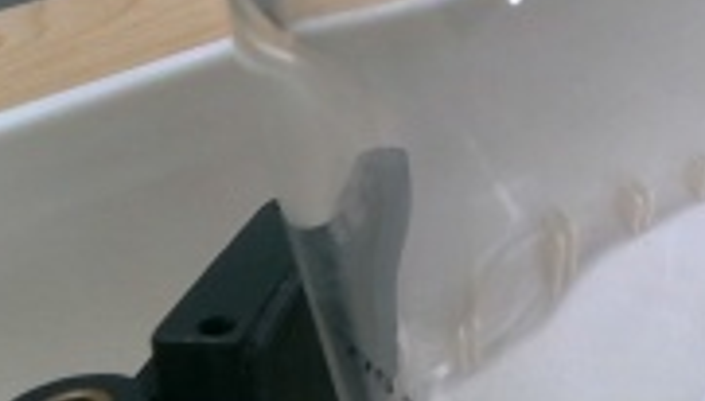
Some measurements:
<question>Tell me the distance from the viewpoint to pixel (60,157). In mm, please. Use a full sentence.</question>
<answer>Looking through the camera, pixel (60,157) is about 123 mm away.</answer>
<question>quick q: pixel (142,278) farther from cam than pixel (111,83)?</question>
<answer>Yes</answer>
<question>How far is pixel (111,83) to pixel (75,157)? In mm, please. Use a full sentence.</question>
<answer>Between pixel (111,83) and pixel (75,157), the distance is 11 mm.</answer>
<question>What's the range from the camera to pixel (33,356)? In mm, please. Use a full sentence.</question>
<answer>Pixel (33,356) appears at a camera distance of 141 mm.</answer>
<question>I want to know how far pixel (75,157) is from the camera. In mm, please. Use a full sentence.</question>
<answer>The z-distance from the camera to pixel (75,157) is 124 mm.</answer>
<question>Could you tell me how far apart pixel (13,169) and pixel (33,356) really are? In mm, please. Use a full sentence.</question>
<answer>The direct distance between pixel (13,169) and pixel (33,356) works out to 34 mm.</answer>
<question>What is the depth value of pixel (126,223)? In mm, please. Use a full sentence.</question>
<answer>The camera is separated from pixel (126,223) by 134 mm.</answer>
